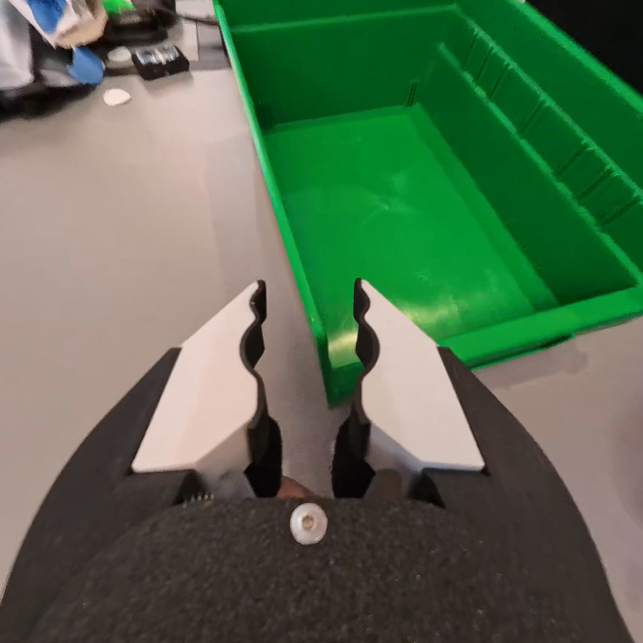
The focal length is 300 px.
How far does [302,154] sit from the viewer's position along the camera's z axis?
0.912 feet

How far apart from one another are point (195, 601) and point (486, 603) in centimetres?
4.0

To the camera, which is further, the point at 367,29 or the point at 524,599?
the point at 367,29

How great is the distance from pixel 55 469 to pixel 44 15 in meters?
0.435

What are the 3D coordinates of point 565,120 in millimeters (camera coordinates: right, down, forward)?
(144, -121, 179)

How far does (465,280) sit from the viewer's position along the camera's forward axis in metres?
0.231

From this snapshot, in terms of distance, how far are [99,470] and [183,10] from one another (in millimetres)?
570

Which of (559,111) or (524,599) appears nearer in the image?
(524,599)

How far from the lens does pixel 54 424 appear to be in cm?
17.7

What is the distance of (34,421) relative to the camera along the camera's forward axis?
0.582 feet

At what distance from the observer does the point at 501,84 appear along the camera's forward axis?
21.1 centimetres

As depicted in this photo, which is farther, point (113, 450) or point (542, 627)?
point (113, 450)

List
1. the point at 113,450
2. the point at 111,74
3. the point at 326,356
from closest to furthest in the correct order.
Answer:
the point at 113,450 → the point at 326,356 → the point at 111,74

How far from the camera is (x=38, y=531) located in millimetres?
51

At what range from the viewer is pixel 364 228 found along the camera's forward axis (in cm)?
24.8

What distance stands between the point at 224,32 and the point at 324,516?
0.254m

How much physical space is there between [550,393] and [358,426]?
7.56 inches

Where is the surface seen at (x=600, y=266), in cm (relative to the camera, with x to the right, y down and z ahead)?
(16.1, -3.3, 17.8)

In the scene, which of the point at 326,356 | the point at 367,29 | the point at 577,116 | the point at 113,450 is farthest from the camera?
the point at 367,29

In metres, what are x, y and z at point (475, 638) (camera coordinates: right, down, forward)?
(0.020, 0.041, 0.040)

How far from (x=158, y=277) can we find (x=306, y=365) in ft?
0.430

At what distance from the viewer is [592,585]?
4.9cm

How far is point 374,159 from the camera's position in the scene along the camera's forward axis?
28.0 centimetres
